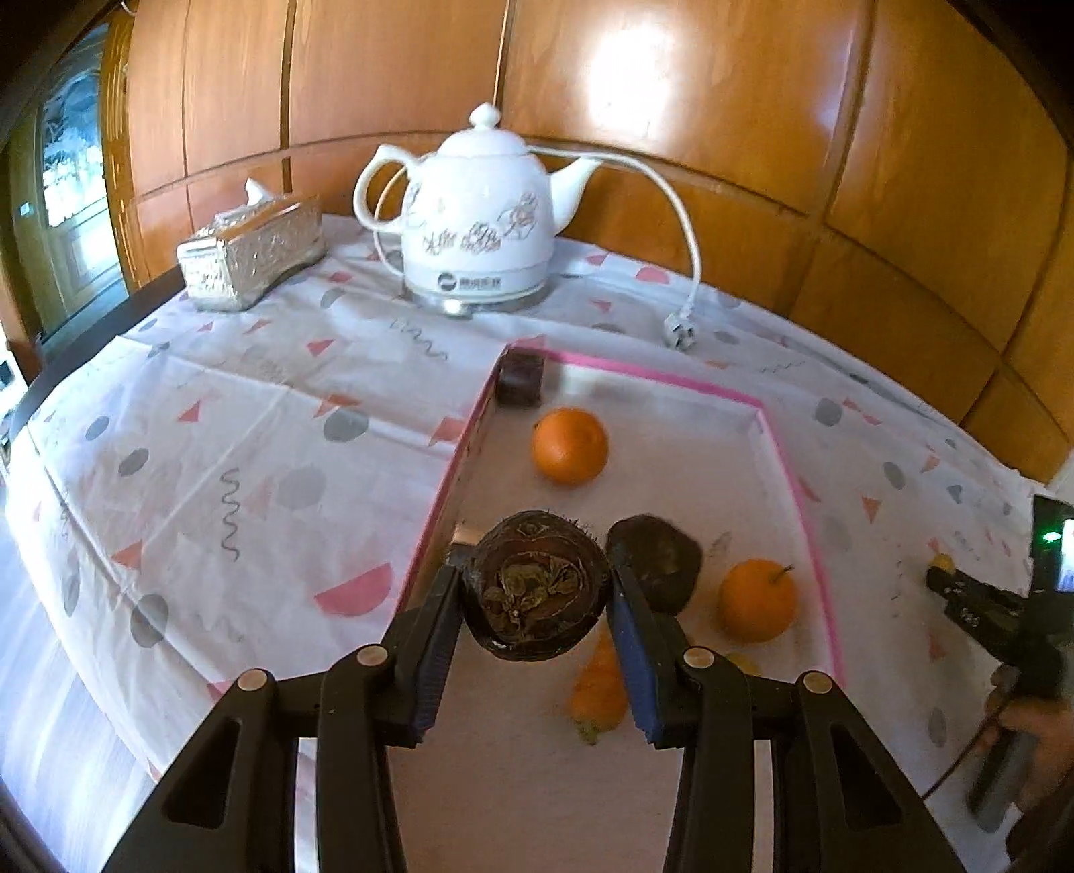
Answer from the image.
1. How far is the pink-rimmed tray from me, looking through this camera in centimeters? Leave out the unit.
23
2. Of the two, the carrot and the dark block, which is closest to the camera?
carrot
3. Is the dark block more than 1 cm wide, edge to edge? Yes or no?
yes
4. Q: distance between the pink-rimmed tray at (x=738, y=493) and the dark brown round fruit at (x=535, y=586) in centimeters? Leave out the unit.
18
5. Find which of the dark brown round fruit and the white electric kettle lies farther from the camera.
white electric kettle
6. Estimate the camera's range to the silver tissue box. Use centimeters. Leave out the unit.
33
